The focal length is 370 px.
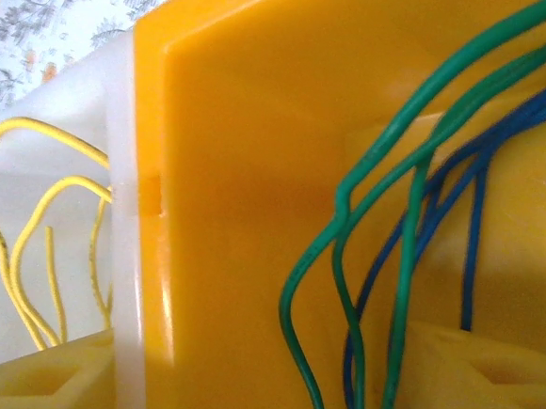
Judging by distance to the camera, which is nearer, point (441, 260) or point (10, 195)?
point (441, 260)

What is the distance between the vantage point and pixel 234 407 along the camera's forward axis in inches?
2.85

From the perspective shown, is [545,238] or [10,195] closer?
[545,238]

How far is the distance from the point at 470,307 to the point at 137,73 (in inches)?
3.95

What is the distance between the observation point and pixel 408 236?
0.288 ft

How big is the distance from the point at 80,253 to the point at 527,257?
0.669ft

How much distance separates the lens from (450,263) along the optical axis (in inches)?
4.13

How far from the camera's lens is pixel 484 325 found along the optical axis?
0.101 meters

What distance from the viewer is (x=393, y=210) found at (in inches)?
4.35

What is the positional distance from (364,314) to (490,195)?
0.051 metres

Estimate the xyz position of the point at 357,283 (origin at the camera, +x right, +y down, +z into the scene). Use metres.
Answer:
(0.026, 0.024, 0.113)

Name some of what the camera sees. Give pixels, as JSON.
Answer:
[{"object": "yellow bin", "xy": [240, 143]}, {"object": "orange bin", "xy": [249, 115]}, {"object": "green cables", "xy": [410, 208]}, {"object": "adjoining white bin", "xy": [71, 96]}]

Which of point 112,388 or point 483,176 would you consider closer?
point 112,388

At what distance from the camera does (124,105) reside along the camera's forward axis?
6.8 centimetres

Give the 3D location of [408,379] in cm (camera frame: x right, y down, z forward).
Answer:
(3.1, 4.1, 8.5)

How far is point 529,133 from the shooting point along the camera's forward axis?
0.095m

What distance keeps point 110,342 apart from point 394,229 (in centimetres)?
7.8

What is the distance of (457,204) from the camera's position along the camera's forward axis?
104mm
